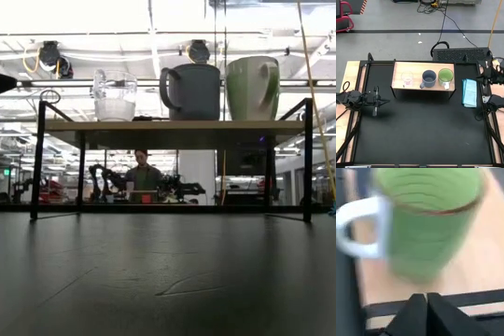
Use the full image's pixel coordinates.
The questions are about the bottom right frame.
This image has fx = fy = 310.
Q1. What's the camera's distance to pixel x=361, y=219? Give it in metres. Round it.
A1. It's roughly 0.33 metres from the lens.

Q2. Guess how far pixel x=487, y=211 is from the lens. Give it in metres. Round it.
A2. Depth: 0.37 metres.

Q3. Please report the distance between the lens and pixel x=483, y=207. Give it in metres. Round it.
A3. Close to 0.37 metres.

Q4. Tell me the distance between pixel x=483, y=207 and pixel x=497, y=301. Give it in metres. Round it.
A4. My estimate is 0.13 metres.

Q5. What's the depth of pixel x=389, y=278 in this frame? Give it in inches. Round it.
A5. The camera is 11 inches from pixel x=389, y=278.

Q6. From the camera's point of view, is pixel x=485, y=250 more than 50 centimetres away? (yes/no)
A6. no

